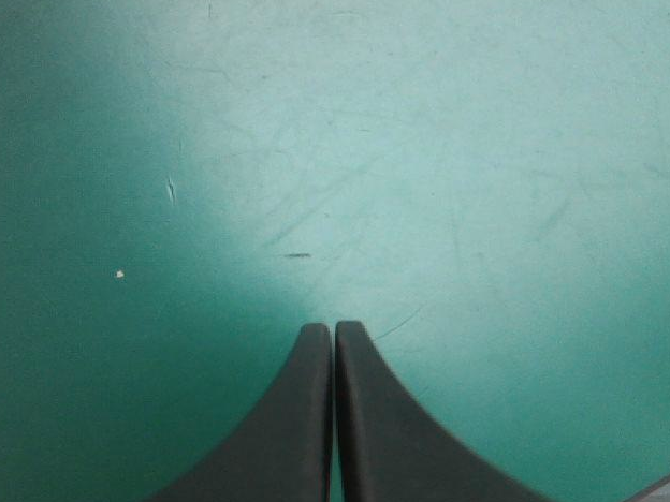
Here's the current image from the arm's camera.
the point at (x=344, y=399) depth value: 4 inches
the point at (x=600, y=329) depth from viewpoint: 8 inches
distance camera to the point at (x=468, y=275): 8 inches
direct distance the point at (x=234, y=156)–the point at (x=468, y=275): 4 inches
